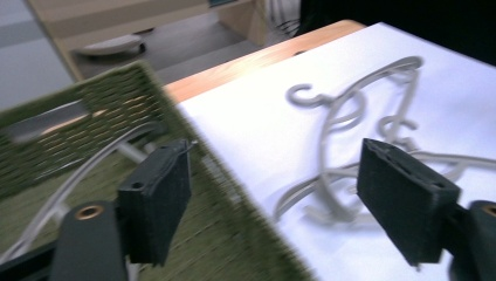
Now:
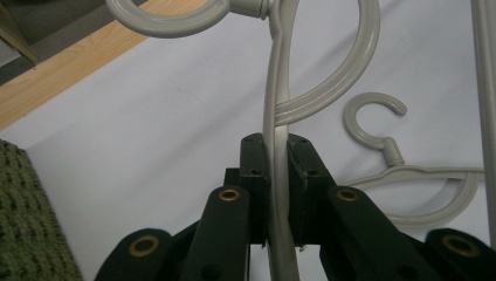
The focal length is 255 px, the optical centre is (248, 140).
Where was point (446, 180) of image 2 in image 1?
[447, 163]
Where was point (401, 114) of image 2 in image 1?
[415, 128]
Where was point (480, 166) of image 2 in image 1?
[467, 157]
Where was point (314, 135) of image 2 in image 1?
[360, 134]
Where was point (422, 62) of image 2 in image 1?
[424, 103]
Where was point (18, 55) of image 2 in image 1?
hidden
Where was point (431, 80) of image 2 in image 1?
[430, 112]
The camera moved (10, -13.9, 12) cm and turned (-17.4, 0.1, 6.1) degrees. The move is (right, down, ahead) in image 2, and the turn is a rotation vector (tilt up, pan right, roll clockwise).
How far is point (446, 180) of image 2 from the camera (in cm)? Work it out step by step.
Same point in image 1: (447, 163)
Lens distortion: small
With the camera's turn undone = (447, 163) rotated by (17.4, -0.1, -6.1) degrees = (450, 63)
Shift in y = 63 − 180 = -117 px
Pixels from centre = 63 − 140 = -77 px
Depth = (focal length × move down − pixels from centre × move ahead) / shift = (255 × (-13.9) − (-77) × 12) / (-117) = (-3544.5 − (-924)) / (-117) = -2620.5 / (-117) = 22.4 cm
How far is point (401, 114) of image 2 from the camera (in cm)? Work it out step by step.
Same point in image 1: (415, 128)
Lens distortion: small
With the camera's turn undone = (415, 128) rotated by (17.4, -0.1, -6.1) degrees = (420, 27)
Shift in y = 27 − 114 = -87 px
Pixels from centre = 27 − 140 = -113 px
Depth = (focal length × move down − pixels from centre × move ahead) / shift = (255 × (-13.9) − (-113) × 12) / (-87) = (-3544.5 − (-1356)) / (-87) = -2188.5 / (-87) = 25.2 cm
